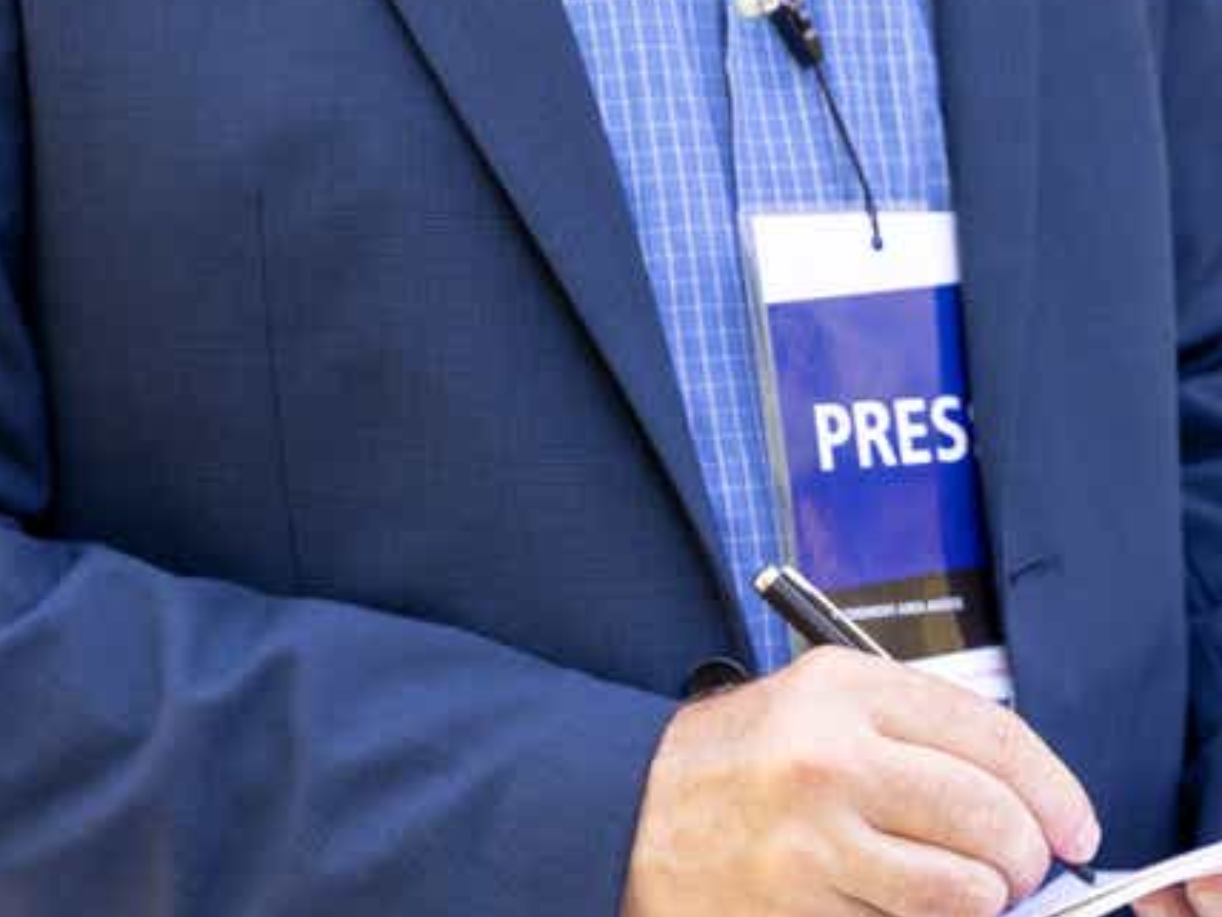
distance the badge holder at <875, 429> and the pen at <835, 632>
Answer in cm. Digits only. 12.9
Can you tell how far the pen at <835, 632> is from the camera, in cm? Digits only. 104.2
Estimate the distance between the camera and the notepad at <1069, 907>. Answer in cm. Digits only. 102.1
In the actual world, the point at <67, 512> is how far from the notepad at <1069, 907>, in cm? Digits only. 30.6
Depth estimate for the badge holder at <875, 429>, please. Answer in cm. Digits only. 115.8
At what distance from the camera does the point at <67, 512> appear, in cm? Digits only. 111.6
Estimate the distance that separates the point at <840, 401> and the point at <58, 898>. Answer in cm. Digits only. 25.7
Guess how far the point at <506, 189> is from the lens. Answer in cm. Digits only. 109.0
